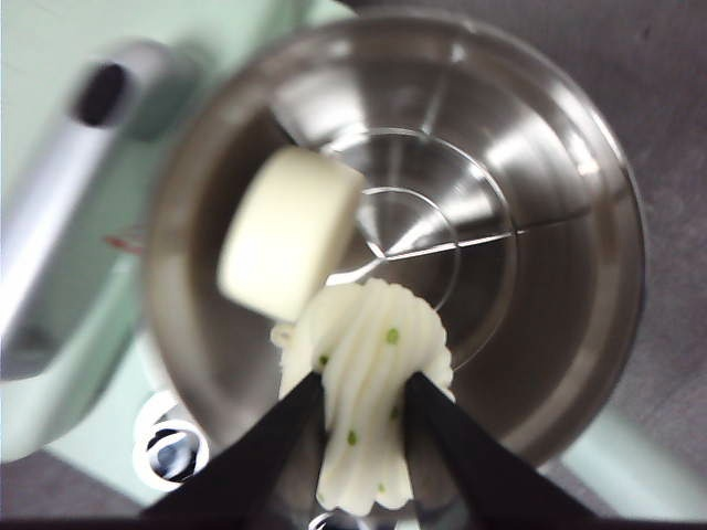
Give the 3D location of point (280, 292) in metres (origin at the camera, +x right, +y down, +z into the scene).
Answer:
(-0.029, 0.010, 0.178)

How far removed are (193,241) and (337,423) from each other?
0.087m

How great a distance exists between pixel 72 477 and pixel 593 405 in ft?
1.011

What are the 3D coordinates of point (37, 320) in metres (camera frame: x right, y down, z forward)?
(-0.122, 0.022, 0.188)

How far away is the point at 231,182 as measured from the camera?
16.6cm

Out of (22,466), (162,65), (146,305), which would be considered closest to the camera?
(146,305)

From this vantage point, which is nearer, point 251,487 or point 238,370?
point 251,487

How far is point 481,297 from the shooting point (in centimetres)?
20.4

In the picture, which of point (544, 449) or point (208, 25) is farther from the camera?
point (208, 25)

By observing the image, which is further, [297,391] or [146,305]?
[146,305]

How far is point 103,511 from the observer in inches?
12.20

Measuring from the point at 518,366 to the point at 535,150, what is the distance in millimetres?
76

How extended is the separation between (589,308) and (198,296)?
0.131 m

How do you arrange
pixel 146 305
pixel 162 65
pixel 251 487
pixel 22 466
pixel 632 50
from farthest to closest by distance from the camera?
pixel 22 466, pixel 632 50, pixel 162 65, pixel 146 305, pixel 251 487

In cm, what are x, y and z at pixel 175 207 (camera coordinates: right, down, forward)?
(-5.9, -1.8, 15.7)

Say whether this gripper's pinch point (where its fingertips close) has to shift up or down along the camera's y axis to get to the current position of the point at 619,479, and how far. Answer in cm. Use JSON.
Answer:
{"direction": "down", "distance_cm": 4.6}

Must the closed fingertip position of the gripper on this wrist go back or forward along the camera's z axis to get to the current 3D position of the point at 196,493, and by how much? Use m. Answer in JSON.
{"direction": "back", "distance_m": 0.051}

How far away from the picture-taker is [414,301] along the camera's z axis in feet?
0.411

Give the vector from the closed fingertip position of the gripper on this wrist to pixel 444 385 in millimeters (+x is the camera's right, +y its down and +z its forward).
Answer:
(19, 1, 1)

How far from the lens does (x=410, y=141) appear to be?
7.69 inches

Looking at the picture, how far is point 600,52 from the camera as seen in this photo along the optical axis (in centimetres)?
28.5

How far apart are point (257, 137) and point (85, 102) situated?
65 millimetres

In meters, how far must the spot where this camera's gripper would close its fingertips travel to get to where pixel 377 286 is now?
0.024

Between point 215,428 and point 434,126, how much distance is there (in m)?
0.130

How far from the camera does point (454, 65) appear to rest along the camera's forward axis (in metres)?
0.158

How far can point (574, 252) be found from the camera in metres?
0.172

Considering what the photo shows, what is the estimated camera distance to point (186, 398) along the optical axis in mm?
158
